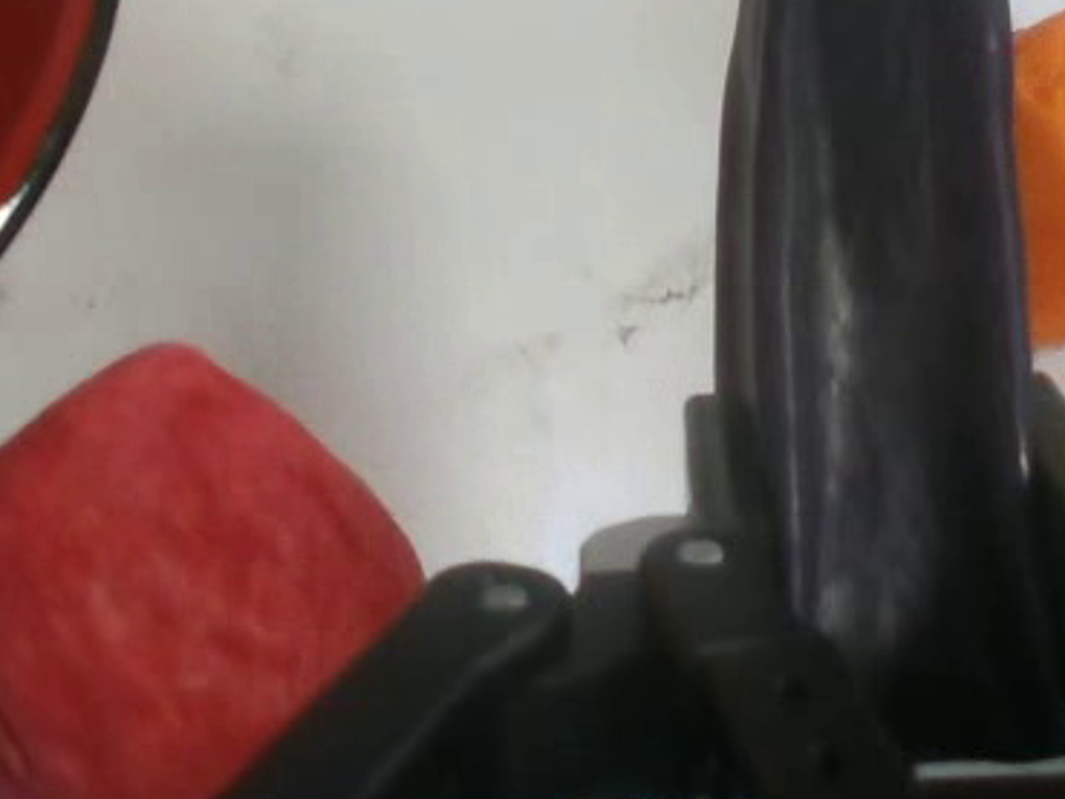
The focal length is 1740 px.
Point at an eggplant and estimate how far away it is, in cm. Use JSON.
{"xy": [873, 336], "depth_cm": 16.6}
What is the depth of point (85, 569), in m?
0.217
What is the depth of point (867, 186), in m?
0.170
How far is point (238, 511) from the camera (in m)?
0.228
